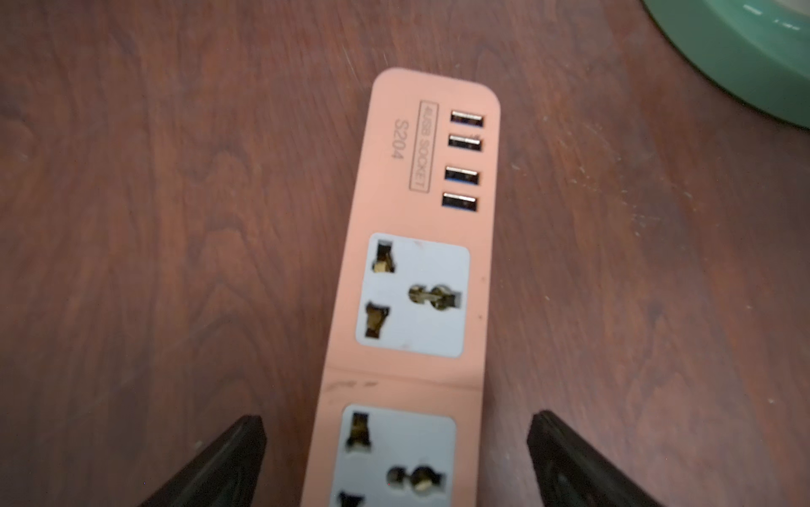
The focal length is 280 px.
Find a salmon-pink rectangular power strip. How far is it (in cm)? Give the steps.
Position in the image: (398, 418)
Edge pixels: (338, 286), (488, 298)
Apparent size = √((488 − 338)² + (298 − 286)²) = 150 px
Real size ≈ 4.8 cm
Depth = focal length × real size ÷ apparent size = 280 × 4.8 ÷ 150 = 9.0 cm
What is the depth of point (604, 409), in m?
0.117
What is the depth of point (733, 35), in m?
0.140
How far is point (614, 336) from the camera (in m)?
0.124
